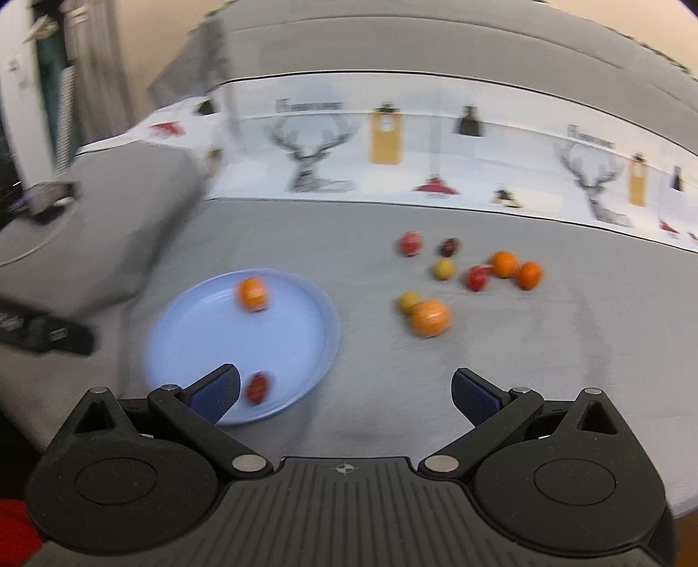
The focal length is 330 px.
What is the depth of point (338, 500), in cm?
4.8
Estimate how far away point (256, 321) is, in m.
0.353
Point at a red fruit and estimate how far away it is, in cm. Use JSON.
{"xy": [476, 278], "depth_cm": 38.0}
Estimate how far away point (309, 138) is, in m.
0.617
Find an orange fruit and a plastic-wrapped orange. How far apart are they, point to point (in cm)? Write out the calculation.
Orange fruit: pixel (251, 290), depth ≈ 35.5 cm
Plastic-wrapped orange: pixel (502, 262), depth ≈ 39.4 cm
Difference in the image plane ≈ 31.4 cm
Depth difference = 39.4 - 35.5 = 3.9 cm
Straight-line distance = sqrt(difference in the image plane^2 + depth difference^2) = sqrt(31.4^2 + 3.9^2) = 31.6 cm
